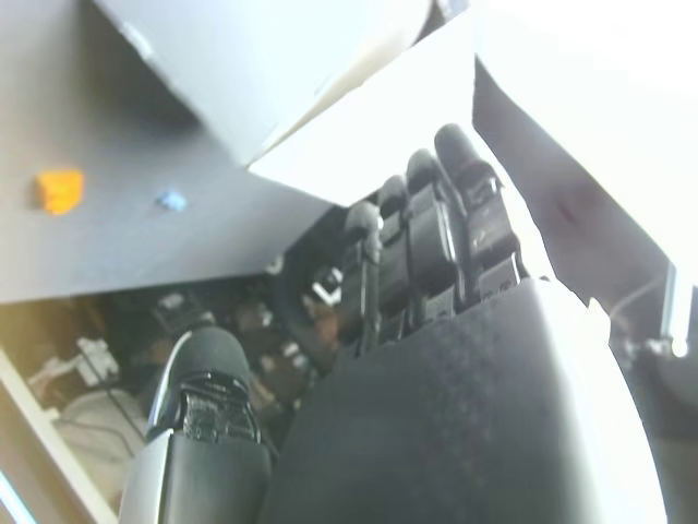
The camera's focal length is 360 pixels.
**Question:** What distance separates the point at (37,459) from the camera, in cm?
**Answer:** 50.0

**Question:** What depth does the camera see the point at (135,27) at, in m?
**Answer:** 0.198

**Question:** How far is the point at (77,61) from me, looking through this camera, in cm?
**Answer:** 24.8

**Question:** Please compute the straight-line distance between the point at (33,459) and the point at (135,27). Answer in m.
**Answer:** 0.608

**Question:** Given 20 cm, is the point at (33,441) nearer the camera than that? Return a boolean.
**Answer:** false

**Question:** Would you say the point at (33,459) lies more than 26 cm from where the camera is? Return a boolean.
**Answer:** true

